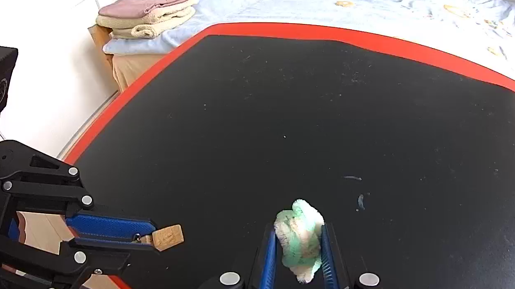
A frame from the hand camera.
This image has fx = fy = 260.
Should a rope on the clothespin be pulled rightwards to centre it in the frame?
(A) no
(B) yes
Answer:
(B)
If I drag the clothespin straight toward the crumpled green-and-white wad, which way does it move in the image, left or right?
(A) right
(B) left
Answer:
(A)
